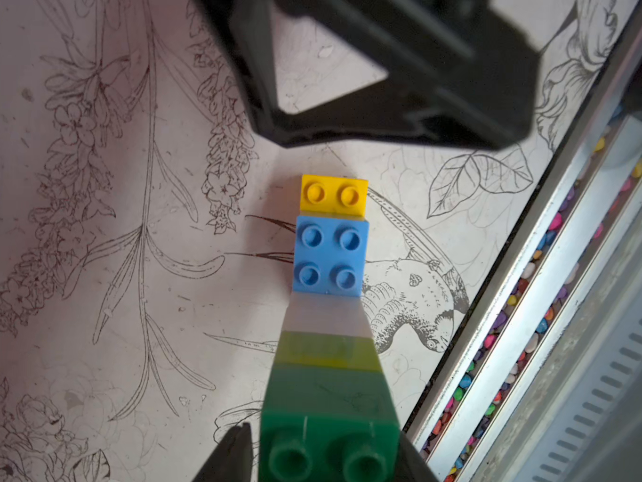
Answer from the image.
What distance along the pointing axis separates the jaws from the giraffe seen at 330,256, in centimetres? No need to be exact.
The remaining forward travel before the fingers are even with the giraffe seen at 330,256 is 6 centimetres.
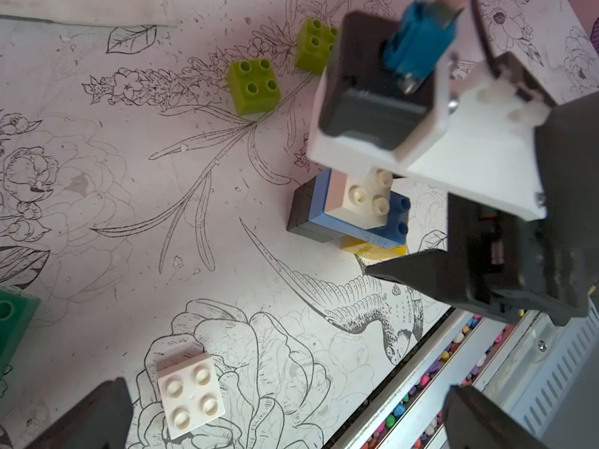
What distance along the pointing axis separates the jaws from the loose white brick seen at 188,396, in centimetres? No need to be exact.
The remaining forward travel before the fingers are even with the loose white brick seen at 188,396 is 6 centimetres.
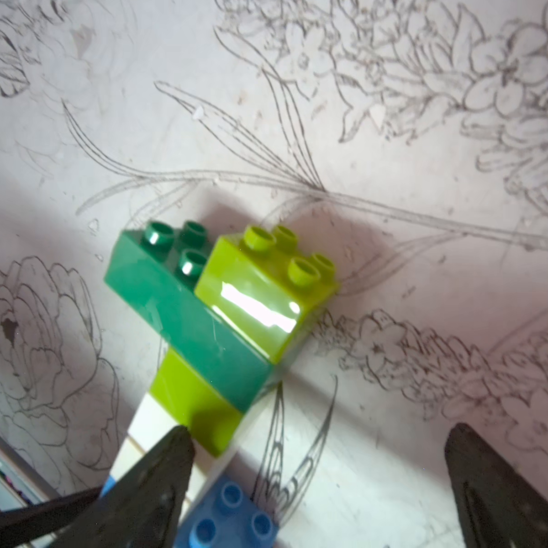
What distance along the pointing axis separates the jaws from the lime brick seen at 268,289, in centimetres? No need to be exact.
The remaining forward travel before the fingers are even with the lime brick seen at 268,289 is 1 centimetre.
